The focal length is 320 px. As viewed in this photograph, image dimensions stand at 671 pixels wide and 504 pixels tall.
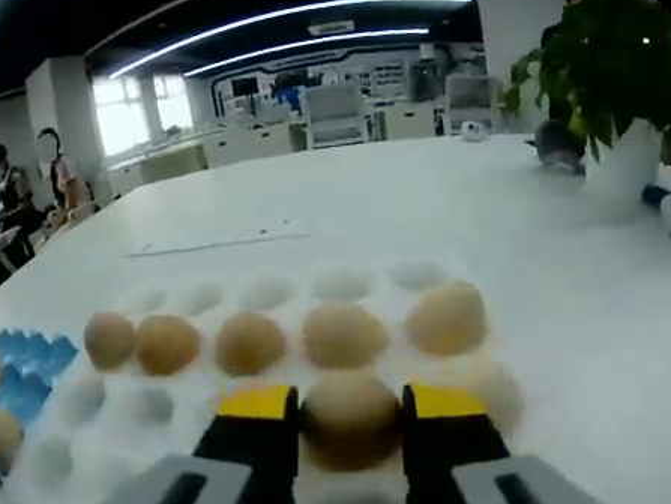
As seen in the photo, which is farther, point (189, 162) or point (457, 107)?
point (189, 162)

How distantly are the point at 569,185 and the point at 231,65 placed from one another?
6967 mm

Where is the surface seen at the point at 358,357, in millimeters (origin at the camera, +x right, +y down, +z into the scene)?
(10, 50, 142)

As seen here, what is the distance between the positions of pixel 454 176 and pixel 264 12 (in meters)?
4.774

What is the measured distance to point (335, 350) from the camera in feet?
0.473

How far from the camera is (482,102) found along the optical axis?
6.988 ft

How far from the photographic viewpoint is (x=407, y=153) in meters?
0.690

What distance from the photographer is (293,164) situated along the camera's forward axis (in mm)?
756

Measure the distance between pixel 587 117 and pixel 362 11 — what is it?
595.5 centimetres

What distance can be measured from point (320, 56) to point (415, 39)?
194.0cm

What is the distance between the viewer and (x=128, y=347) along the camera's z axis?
0.160 meters

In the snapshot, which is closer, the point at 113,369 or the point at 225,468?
the point at 225,468

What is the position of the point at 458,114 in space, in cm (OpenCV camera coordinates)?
(96.1, -107.8, 217.9)

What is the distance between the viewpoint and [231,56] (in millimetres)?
5274

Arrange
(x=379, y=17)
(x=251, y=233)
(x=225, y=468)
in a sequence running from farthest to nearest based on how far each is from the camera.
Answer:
1. (x=379, y=17)
2. (x=251, y=233)
3. (x=225, y=468)

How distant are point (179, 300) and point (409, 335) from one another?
0.172m

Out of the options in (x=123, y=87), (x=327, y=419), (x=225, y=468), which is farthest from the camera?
(x=123, y=87)

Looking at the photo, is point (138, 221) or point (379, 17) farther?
point (379, 17)

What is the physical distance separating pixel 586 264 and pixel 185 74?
7.329m

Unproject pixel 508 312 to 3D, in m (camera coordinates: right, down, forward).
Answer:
(0.118, 0.043, 0.191)

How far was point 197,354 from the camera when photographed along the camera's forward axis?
0.160m

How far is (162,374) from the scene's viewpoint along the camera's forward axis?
0.487 ft

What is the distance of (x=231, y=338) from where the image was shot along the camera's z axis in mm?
153
